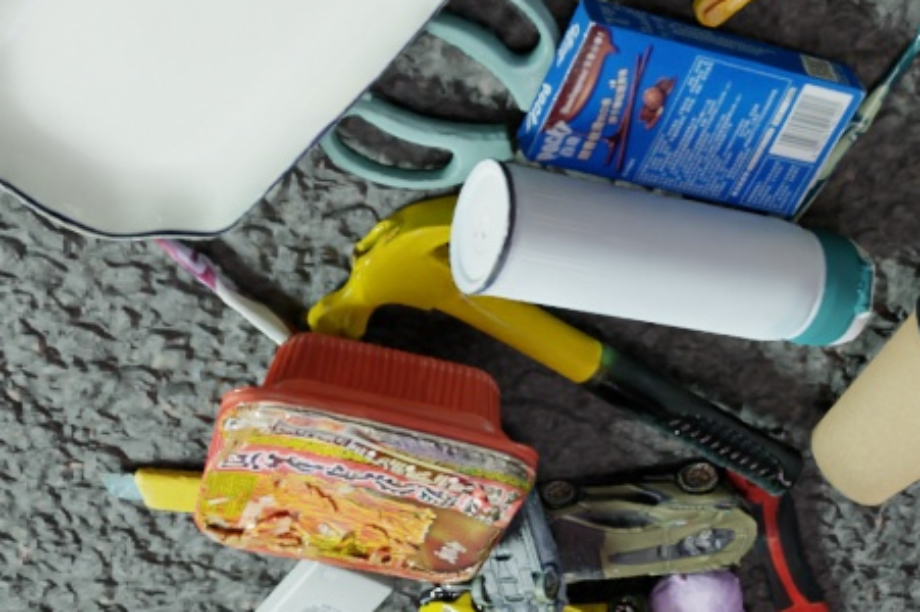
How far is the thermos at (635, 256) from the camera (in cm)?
95.6
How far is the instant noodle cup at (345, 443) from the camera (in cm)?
100.3
